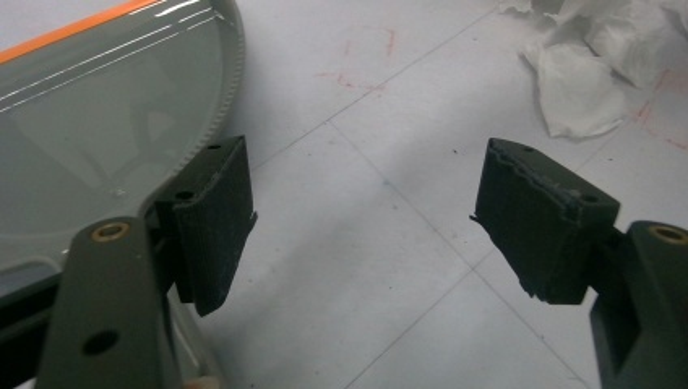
> From the camera, how far is the spot at (542, 346) in centimetres? No need to be exact. Format: JSON
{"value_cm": 13}
> Work out whether the spot at (356, 297) or the spot at (388, 44) is the more distant one. Format: JSON
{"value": "spot at (388, 44)"}
> What distance is the spot at (240, 271) from the camera at in centimetres? No need to be exact. Format: JSON
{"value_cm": 14}
